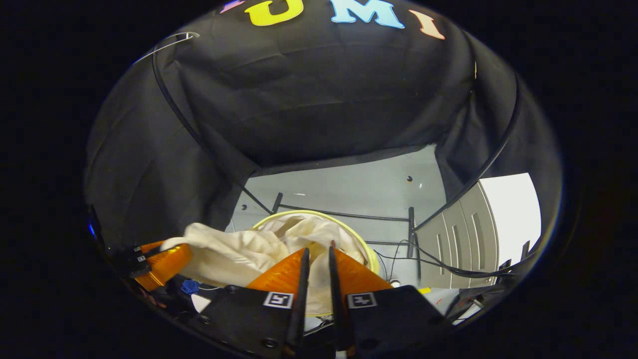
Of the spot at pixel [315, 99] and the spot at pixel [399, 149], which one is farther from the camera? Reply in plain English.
Between the spot at pixel [399, 149] and the spot at pixel [315, 99], the greater distance from the camera belongs to the spot at pixel [399, 149].
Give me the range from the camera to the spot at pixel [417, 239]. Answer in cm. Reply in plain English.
The spot at pixel [417, 239] appears at a camera distance of 71.7 cm.
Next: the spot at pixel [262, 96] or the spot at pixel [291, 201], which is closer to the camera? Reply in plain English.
Weighing the spot at pixel [262, 96] against the spot at pixel [291, 201] for camera distance, the nearer is the spot at pixel [262, 96].
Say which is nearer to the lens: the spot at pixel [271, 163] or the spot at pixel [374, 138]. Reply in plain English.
Comparing the spot at pixel [271, 163] and the spot at pixel [374, 138], the smaller distance from the camera belongs to the spot at pixel [374, 138].
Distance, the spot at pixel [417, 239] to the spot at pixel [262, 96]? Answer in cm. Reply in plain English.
distance from the spot at pixel [417, 239] to the spot at pixel [262, 96] is roughly 120.2 cm
